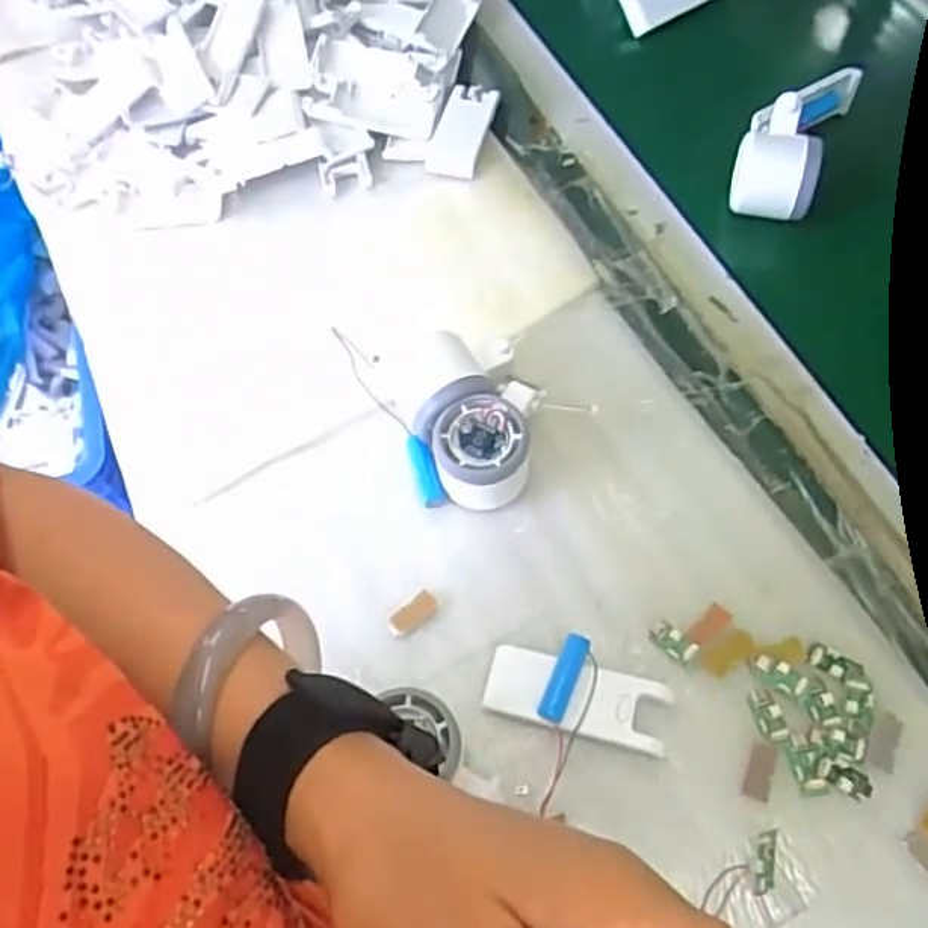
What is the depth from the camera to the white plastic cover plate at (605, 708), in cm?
48.5
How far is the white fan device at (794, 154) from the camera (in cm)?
65.8
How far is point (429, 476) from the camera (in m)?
0.545
